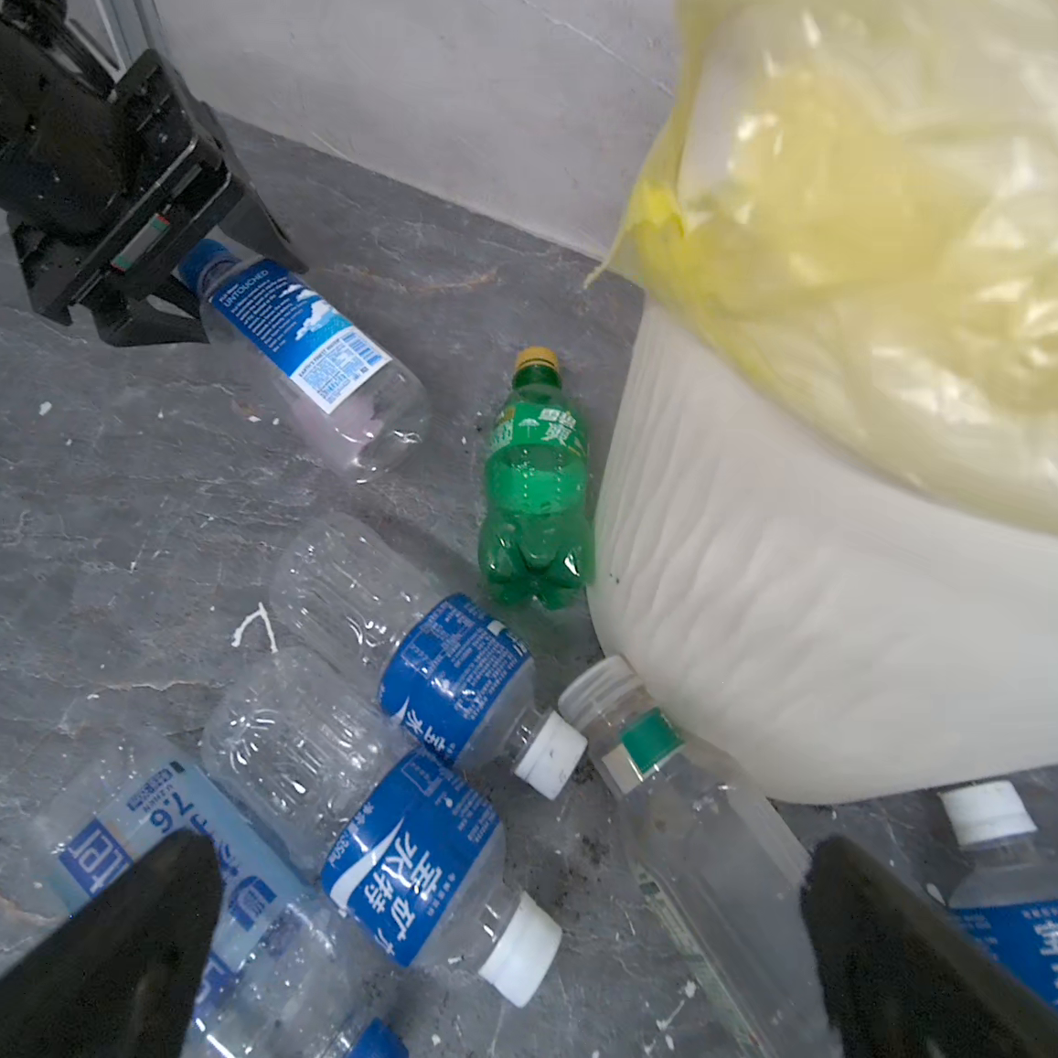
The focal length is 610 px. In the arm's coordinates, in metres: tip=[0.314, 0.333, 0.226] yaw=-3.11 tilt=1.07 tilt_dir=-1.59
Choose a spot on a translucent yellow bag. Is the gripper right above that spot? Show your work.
Translucent yellow bag: pixel (1029, 206)
Where the gripper would land: (465, 920)
Offset right in the image ≈ 0.057 m
Offset up in the image ≈ 0.057 m
Image right, in the arm's axes = (cos(yaw), sin(yaw)) = (cos(-3.11), sin(-3.11)) = (-1.000, -0.032)
Image up, in the arm's axes = (-sin(yaw), cos(yaw)) = (0.032, -1.000)
Move = offset right * image right + offset up * image up = 0.057 * (-1.000, -0.032) + 0.057 * (0.032, -1.000) = (-0.055, -0.059) m
Target = tip + move = (0.314, 0.333) + (-0.055, -0.059) = (0.259, 0.274) m
Distance to move = sqrt((-0.055)^2 + (-0.059)^2) = 0.081 m
Lined up (within 0.02 m)? 0.081 >= 0.02, so no
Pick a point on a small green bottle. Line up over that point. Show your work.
Small green bottle: pixel (535, 541)
Where the gripper would land: (465, 920)
Offset right in the image ≈ 0.029 m
Offset up in the image ≈ 0.151 m
Image right, in the arm's axes = (cos(yaw), sin(yaw)) = (cos(-3.11), sin(-3.11)) = (-1.000, -0.032)
Image up, in the arm's axes = (-sin(yaw), cos(yaw)) = (0.032, -1.000)
Move = offset right * image right + offset up * image up = 0.029 * (-1.000, -0.032) + 0.151 * (0.032, -1.000) = (-0.024, -0.152) m
Target = tip + move = (0.314, 0.333) + (-0.024, -0.152) = (0.290, 0.181) m
Distance to move = sqrt((-0.024)^2 + (-0.152)^2) = 0.154 m
Lined up to begin with (within 0.02 m)? 0.154 >= 0.02, so no
